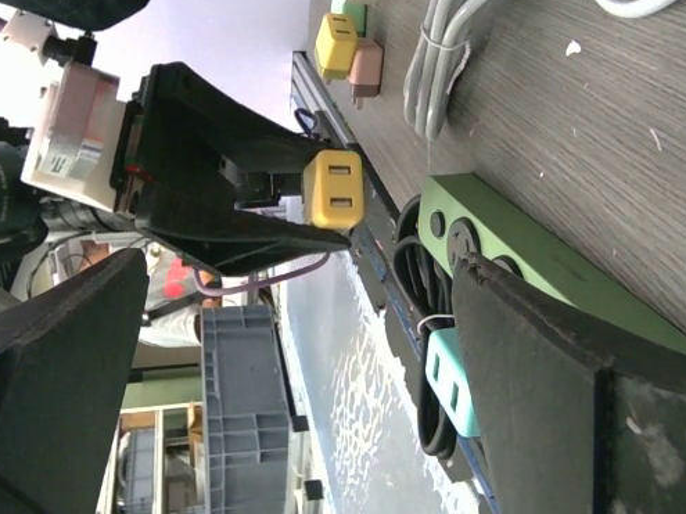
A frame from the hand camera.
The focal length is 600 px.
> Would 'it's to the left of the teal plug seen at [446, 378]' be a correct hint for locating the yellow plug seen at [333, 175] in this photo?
yes
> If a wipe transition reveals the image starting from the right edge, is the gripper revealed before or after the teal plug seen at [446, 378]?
after
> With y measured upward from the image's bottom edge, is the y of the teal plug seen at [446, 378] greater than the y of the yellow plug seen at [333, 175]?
no
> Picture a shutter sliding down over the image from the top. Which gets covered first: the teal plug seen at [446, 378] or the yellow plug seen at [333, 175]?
the yellow plug
